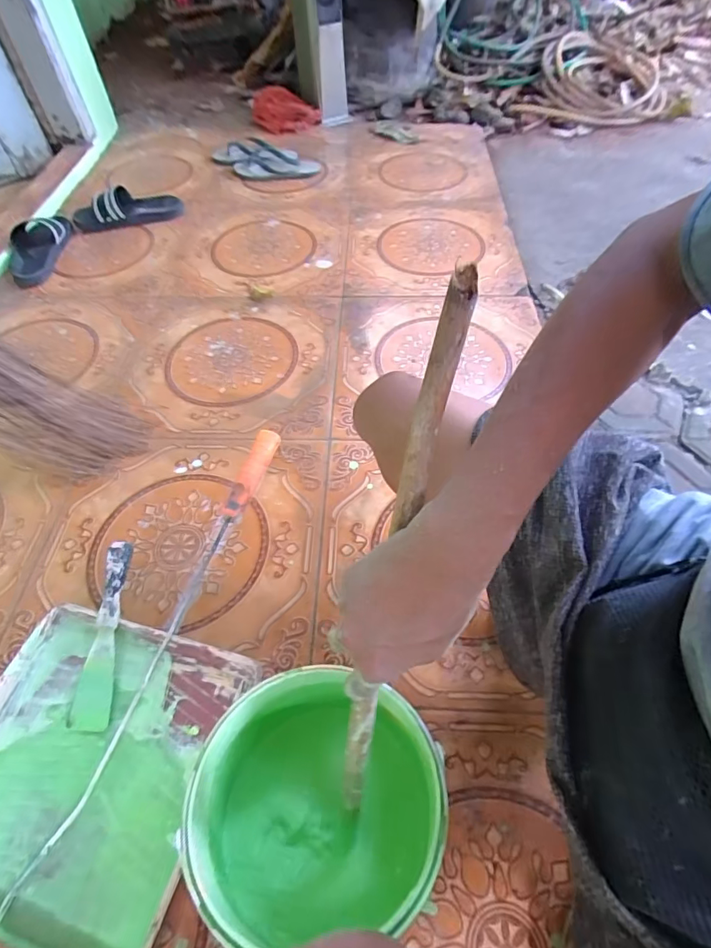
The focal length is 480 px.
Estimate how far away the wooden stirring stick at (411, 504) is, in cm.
32.5
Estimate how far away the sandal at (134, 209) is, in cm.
123.9
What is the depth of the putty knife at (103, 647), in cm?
55.2
